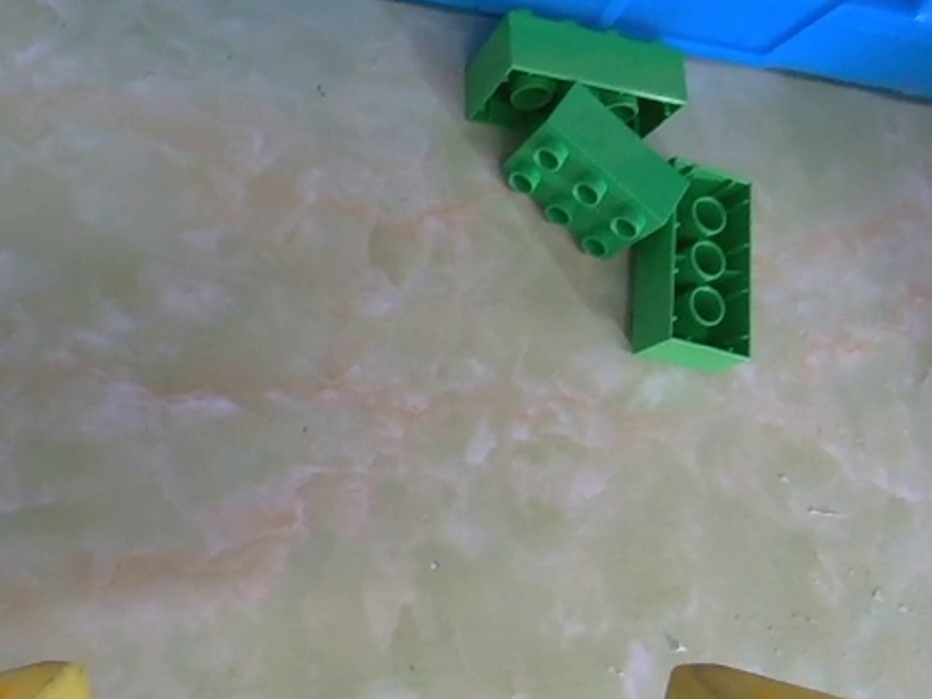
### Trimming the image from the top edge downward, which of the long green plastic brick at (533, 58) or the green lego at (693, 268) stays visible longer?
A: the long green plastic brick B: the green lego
B

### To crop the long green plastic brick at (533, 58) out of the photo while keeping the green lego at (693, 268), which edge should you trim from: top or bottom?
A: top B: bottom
A

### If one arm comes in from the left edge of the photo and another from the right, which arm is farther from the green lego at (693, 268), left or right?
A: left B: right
A

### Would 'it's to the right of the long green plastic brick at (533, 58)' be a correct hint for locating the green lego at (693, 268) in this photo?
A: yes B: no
A

